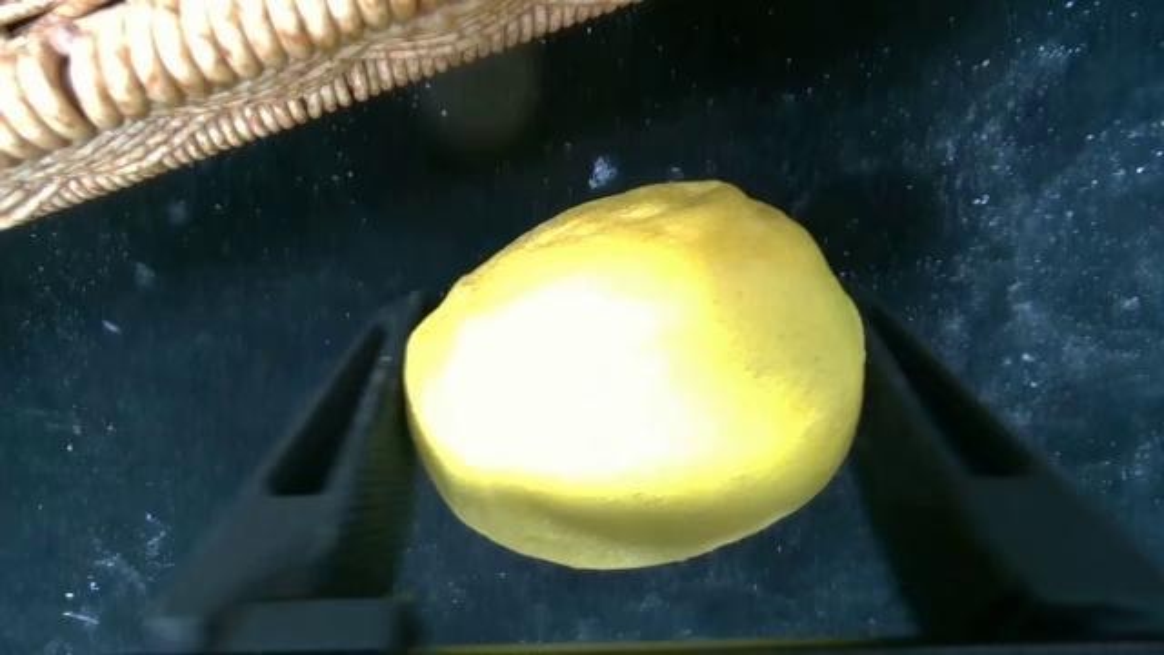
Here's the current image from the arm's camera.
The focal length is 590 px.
Operator: check: width of the yellow lemon < 0.09 meters?
Robot: Yes.
Operator: Report the depth value at the yellow lemon. No need to be exact.
Robot: 0.08 meters.
